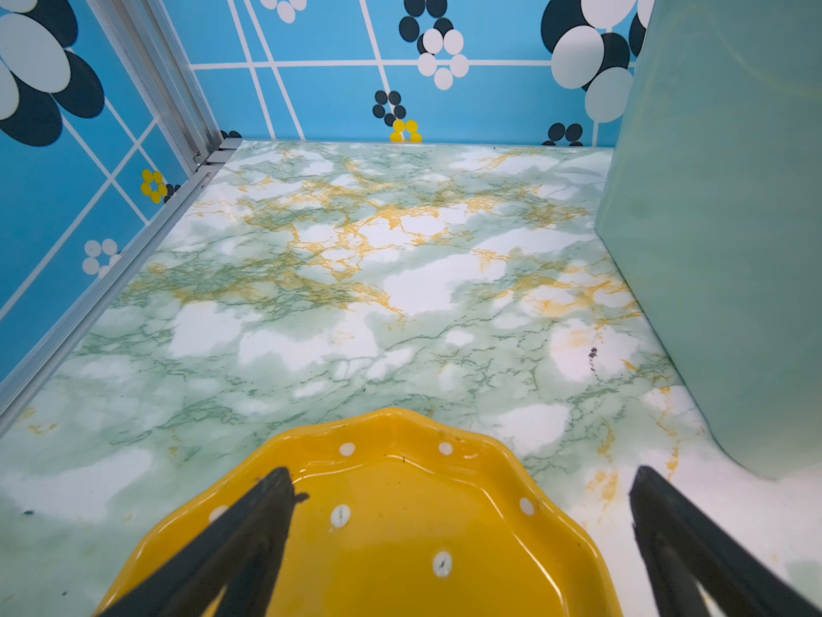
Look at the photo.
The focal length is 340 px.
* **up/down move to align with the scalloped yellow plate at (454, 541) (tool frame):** down by 7cm
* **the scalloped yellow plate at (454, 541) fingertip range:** 7cm
